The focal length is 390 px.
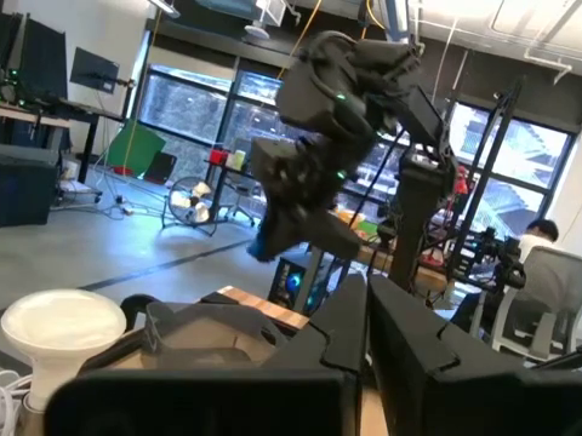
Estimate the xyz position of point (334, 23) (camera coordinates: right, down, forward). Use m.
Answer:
(0.524, -2.339, 4.691)

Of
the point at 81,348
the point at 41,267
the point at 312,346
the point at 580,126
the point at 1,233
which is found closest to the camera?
the point at 312,346

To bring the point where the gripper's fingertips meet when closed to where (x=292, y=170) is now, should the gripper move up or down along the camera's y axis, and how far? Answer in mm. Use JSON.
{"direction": "up", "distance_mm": 68}

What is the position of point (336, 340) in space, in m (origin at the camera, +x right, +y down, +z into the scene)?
(0.008, 0.021, 0.067)

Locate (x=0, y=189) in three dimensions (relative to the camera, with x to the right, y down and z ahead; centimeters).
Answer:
(-206.5, -20.3, 301.0)

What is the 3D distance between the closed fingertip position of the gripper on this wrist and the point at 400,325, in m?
0.035

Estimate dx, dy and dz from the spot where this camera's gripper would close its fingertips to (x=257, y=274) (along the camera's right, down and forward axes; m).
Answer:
(-0.320, 0.501, 3.572)

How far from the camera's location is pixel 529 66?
4121 mm

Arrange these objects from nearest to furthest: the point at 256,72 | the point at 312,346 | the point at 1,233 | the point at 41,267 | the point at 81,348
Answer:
the point at 312,346 < the point at 81,348 < the point at 41,267 < the point at 1,233 < the point at 256,72

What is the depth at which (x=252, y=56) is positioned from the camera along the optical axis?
504.1 centimetres

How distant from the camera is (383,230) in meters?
1.915

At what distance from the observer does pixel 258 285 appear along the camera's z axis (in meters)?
3.409

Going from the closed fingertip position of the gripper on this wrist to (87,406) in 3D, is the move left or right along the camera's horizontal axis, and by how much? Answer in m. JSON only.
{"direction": "left", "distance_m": 0.040}

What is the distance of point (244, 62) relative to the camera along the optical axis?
5.102 meters

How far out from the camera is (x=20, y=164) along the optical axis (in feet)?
10.114

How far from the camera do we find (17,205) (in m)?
3.163

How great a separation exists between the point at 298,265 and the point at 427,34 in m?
3.397

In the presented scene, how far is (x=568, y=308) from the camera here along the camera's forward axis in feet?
6.500

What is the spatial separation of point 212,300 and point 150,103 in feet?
17.176

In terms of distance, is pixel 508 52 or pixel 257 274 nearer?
pixel 257 274

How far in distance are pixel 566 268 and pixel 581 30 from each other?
273.5 centimetres

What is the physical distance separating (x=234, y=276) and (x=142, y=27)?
3.701 metres

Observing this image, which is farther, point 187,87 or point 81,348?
point 187,87

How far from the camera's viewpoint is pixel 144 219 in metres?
4.328

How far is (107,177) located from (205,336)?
16.509ft

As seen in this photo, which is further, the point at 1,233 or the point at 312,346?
the point at 1,233

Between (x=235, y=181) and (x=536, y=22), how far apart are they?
11.649ft
